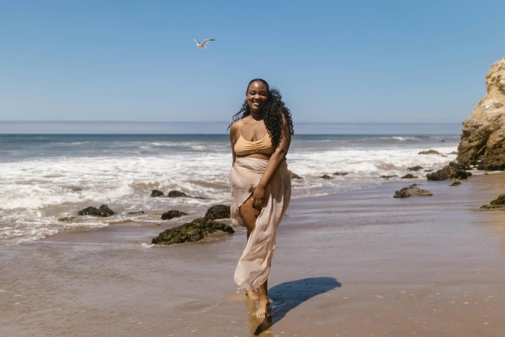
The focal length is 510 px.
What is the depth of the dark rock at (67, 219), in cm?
959.4
